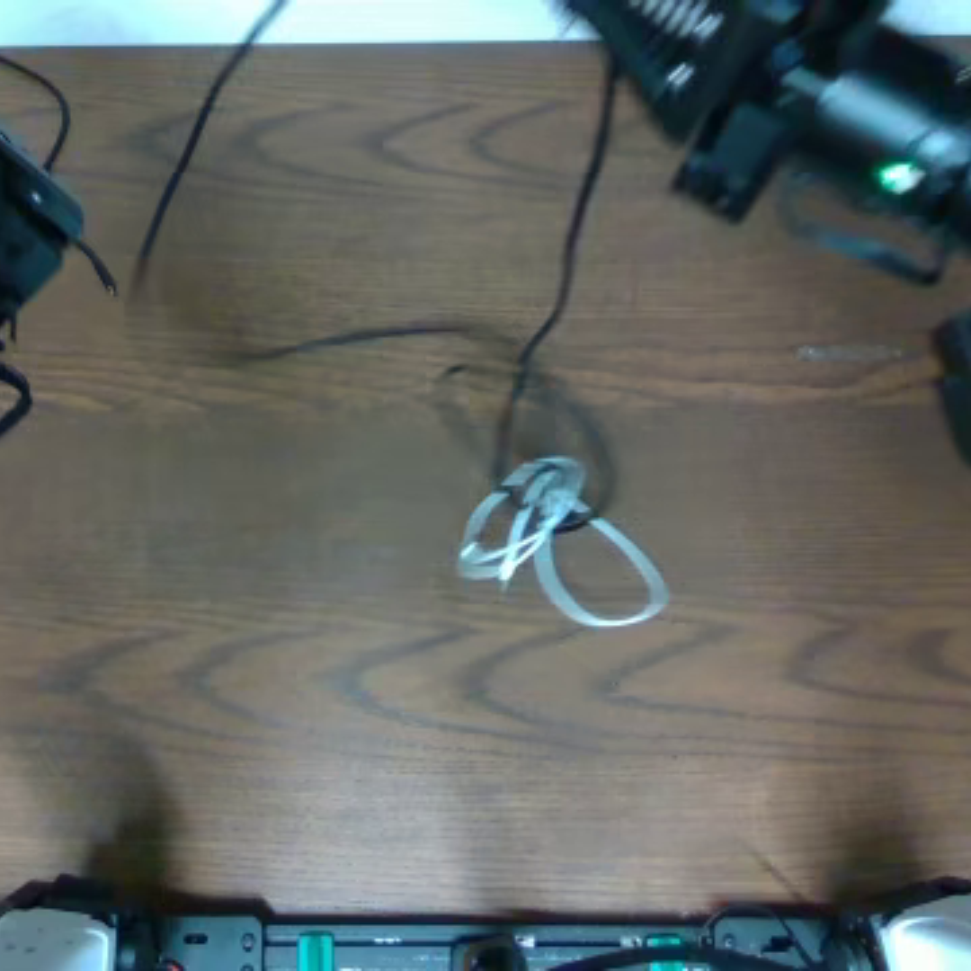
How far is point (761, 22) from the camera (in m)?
0.40
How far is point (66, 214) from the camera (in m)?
0.50
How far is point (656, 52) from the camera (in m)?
0.44
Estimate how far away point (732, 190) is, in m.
0.42
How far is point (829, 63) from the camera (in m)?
0.38
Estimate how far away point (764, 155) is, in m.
0.41
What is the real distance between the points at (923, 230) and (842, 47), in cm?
7.7
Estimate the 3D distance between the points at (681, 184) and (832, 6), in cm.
7.3
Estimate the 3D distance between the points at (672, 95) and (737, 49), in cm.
3.3
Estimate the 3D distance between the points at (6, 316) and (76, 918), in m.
0.36
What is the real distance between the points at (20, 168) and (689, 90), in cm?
25.7
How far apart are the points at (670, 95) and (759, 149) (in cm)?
4.0
